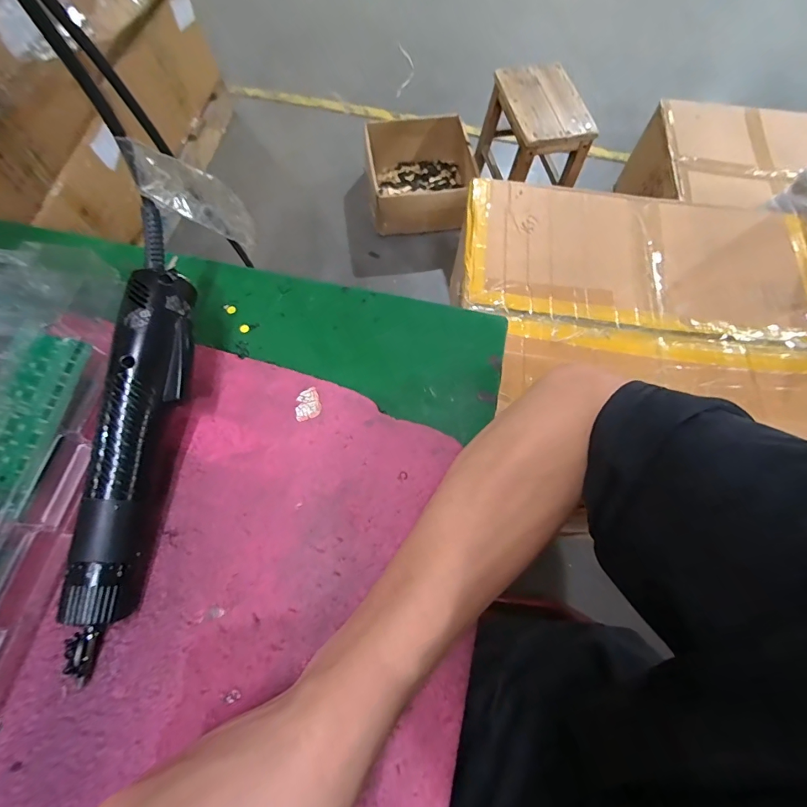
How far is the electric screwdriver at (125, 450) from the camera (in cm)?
23.6
